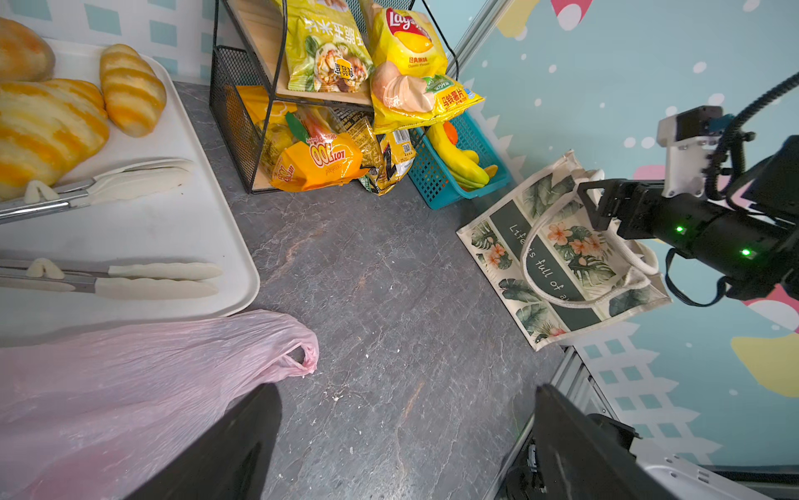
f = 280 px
Splitting the image down the middle, would the left piece hold more or less of the white tray located at (x=176, y=226) than the right piece? more
Does a leftward nudge carry the white handle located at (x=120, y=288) away from the centre or toward the centre of the image? away from the centre
